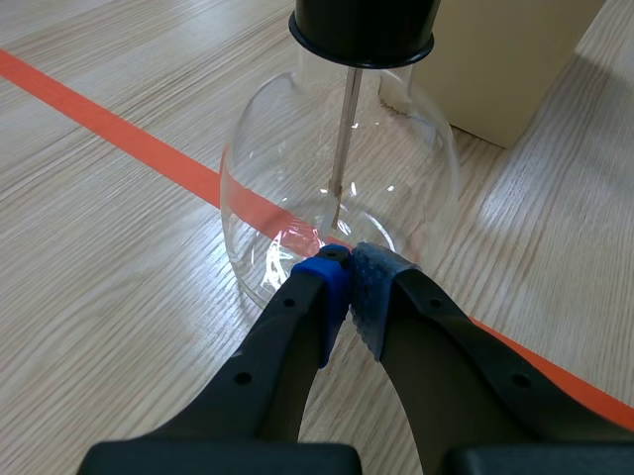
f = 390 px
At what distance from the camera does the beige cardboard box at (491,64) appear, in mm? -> about 228 millimeters
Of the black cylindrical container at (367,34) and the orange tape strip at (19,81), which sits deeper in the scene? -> the orange tape strip
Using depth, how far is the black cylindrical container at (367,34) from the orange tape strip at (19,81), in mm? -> about 291 millimeters
